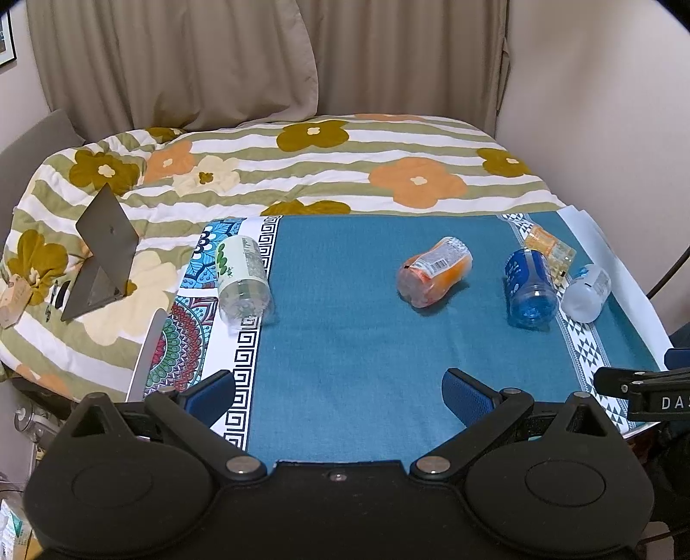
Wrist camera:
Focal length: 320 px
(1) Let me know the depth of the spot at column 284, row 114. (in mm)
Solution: 1209 mm
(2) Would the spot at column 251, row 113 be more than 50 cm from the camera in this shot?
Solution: yes
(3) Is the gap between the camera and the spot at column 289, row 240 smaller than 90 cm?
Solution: yes
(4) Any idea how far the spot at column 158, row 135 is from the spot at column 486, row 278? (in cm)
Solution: 149.6 cm
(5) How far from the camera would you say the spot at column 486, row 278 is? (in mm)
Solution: 411 mm
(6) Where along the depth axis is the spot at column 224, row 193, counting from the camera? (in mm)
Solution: 896 mm
